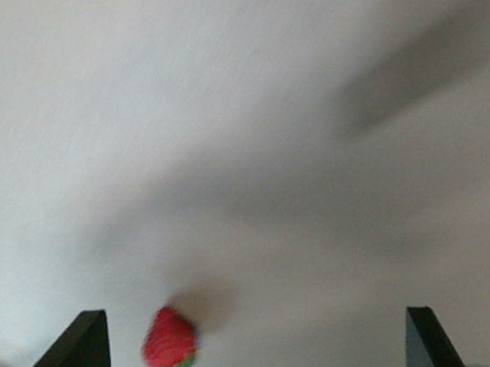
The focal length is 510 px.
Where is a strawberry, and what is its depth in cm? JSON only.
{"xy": [171, 345], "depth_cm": 29.4}
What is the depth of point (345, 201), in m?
0.22
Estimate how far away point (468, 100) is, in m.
0.18
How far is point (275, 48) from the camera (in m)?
0.19
